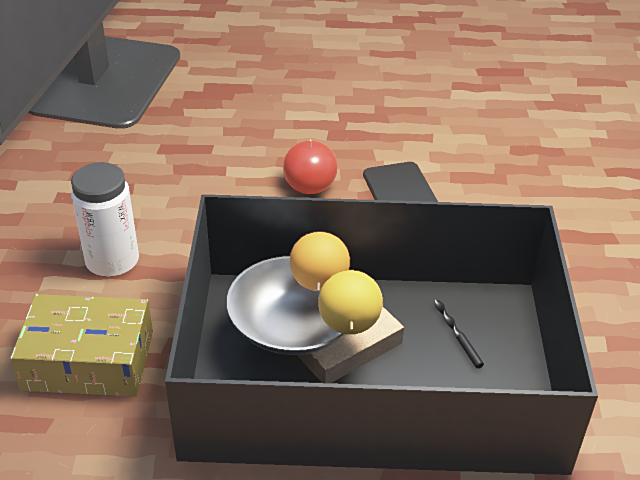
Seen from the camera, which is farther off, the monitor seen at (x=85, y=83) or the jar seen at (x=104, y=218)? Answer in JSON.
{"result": "monitor"}

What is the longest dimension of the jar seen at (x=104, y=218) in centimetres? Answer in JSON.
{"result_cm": 13.3}

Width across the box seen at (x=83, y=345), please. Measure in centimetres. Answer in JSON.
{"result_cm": 13.1}

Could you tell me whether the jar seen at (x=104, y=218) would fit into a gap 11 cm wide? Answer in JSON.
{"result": true}

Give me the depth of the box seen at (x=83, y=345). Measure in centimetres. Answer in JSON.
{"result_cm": 94.7}

